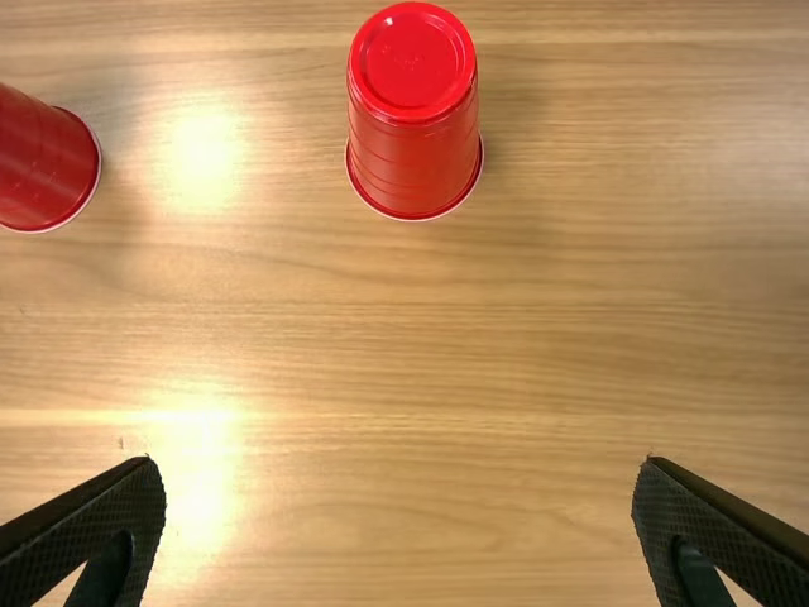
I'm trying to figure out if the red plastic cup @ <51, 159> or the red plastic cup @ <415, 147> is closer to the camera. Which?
red plastic cup @ <415, 147>
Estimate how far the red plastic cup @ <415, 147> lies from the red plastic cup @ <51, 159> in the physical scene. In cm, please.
24.8
